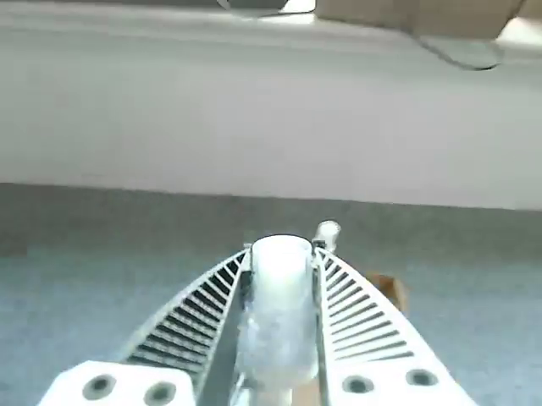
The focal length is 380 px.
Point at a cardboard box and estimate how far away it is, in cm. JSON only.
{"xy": [458, 19], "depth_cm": 35.8}
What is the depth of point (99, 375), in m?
0.07
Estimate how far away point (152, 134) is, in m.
0.52
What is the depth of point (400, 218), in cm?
55.3
